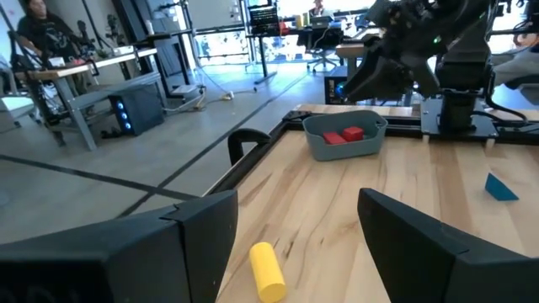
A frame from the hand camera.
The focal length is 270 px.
Shift needed to aim at the yellow block seen at (266, 270), excluding any forward motion? Round it. Say it as you would aloud.
Answer: Two centimetres left / sixteen centimetres down.
How far to the left or right of where the gripper is pointing is the blue block seen at (497, 188)? Round it. Say it as you would aloud.
Answer: Thirty-one centimetres right.
In gripper-forward terms, how far away is the blue block seen at (497, 188) from the tips? Round it. Say it as you would aloud.
Answer: Twenty-five centimetres.
